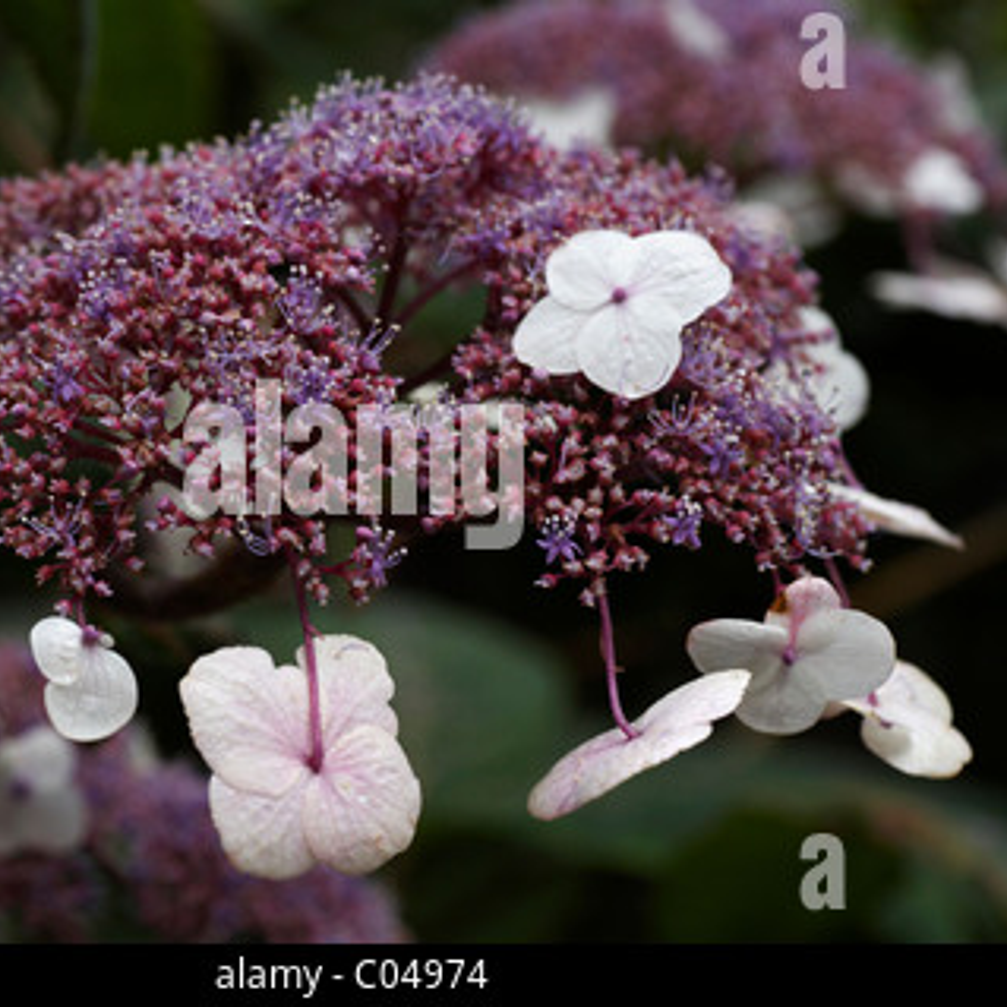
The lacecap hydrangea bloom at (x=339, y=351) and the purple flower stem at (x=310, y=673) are 3.7 cm apart.
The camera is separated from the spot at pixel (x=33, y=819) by 39.7 cm.
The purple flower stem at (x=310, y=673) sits 30.3 cm from the camera.
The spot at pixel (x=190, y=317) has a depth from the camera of 31.1 cm.
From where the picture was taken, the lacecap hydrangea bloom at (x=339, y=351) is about 30.9 cm away.
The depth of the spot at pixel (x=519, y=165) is 34.3 cm.
